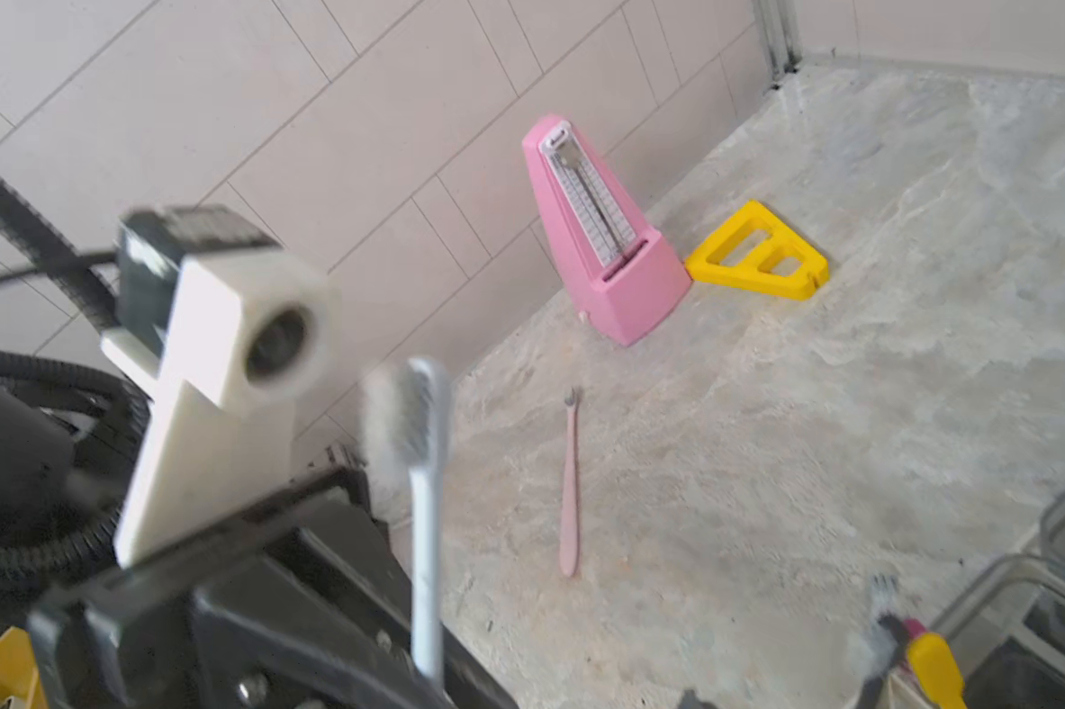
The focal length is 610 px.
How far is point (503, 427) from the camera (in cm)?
64.3
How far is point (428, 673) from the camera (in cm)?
15.6
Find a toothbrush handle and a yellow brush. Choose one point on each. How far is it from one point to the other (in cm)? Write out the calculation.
Toothbrush handle: at (568, 506), depth: about 53.7 cm
Yellow brush: at (934, 668), depth: about 19.5 cm
Difference in the image plane: about 8.3 cm
Depth difference = 53.7 - 19.5 = 34.2 cm
Total distance = sqrt(difference in the image plane^2 + depth difference^2) = sqrt(8.3^2 + 34.2^2) = 35.2 cm
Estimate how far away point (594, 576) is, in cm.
48.7
